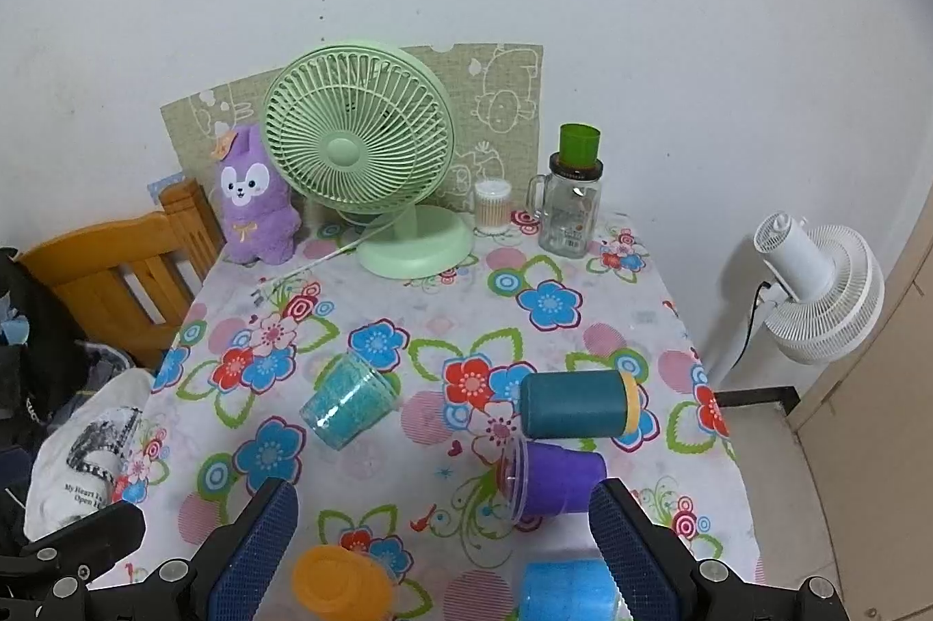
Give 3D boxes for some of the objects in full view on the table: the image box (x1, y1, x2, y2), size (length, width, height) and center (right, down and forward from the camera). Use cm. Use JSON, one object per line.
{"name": "purple plastic cup", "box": [501, 438, 607, 523], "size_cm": [8.4, 5.8, 7.5], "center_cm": [7.4, 14.5, 32.1]}
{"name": "blue plastic cup", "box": [300, 352, 397, 450], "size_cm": [7.6, 5.7, 6.9], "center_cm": [-10.9, 9.7, 38.2]}

